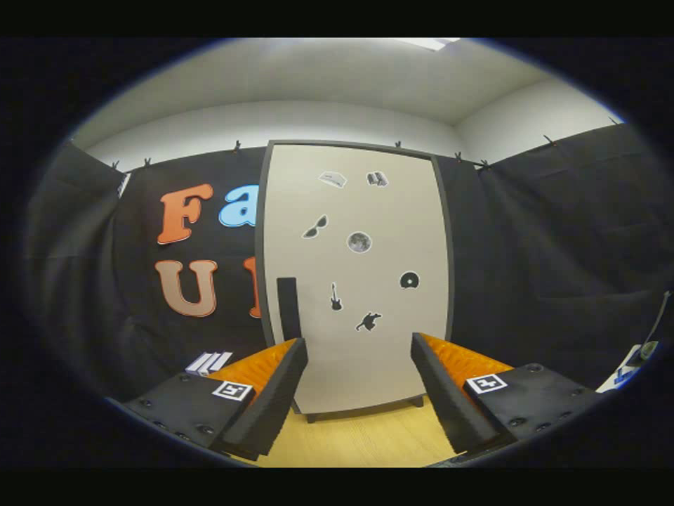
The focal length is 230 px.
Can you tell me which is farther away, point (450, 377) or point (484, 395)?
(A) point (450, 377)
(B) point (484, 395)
A
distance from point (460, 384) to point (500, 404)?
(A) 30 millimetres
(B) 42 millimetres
A
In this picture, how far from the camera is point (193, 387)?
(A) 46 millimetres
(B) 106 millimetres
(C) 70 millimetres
C
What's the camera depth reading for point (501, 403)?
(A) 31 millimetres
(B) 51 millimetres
B
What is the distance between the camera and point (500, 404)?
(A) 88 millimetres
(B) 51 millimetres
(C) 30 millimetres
B
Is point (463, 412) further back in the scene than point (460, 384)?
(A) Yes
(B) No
B
